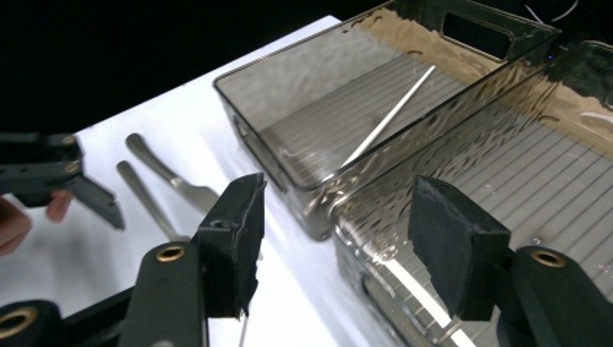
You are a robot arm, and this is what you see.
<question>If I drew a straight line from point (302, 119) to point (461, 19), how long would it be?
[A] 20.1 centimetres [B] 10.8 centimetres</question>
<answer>A</answer>
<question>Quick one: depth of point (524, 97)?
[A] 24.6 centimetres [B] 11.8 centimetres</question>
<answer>A</answer>
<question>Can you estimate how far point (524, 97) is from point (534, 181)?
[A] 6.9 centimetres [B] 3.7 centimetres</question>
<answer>A</answer>
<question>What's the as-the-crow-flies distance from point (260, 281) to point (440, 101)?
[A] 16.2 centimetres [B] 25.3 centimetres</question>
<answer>B</answer>
